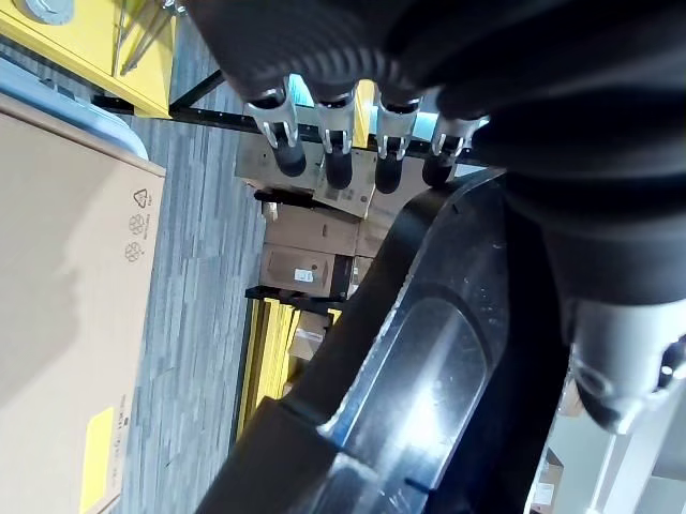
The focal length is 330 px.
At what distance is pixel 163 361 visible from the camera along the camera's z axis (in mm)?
1253

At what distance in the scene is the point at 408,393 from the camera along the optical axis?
138mm

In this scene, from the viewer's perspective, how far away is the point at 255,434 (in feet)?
0.345

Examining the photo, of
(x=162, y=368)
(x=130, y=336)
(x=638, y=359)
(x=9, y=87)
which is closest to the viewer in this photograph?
(x=638, y=359)

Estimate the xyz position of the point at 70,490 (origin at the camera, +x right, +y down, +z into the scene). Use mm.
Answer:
(-275, 208, 324)

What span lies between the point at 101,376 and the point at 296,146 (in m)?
0.336

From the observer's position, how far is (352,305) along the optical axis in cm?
12.4

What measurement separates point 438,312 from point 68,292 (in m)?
0.303

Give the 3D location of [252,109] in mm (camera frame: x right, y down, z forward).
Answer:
(-32, -54, 107)

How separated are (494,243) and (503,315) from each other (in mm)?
38

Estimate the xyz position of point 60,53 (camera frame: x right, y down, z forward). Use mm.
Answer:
(-473, -367, 535)

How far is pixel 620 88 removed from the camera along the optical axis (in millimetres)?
45

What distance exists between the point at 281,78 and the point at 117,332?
36.0 centimetres

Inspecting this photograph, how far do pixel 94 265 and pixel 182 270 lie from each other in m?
1.043

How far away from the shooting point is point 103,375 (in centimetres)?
33.7

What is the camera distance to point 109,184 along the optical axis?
29.9cm

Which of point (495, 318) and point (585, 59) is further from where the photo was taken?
point (495, 318)

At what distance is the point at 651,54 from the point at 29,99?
0.348 m

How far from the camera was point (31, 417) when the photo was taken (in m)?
0.266

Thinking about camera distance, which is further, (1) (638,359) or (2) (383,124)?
(2) (383,124)

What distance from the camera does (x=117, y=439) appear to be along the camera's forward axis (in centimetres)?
38.1

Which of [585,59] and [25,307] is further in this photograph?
[25,307]

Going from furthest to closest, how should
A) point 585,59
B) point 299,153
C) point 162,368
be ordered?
point 162,368 → point 299,153 → point 585,59
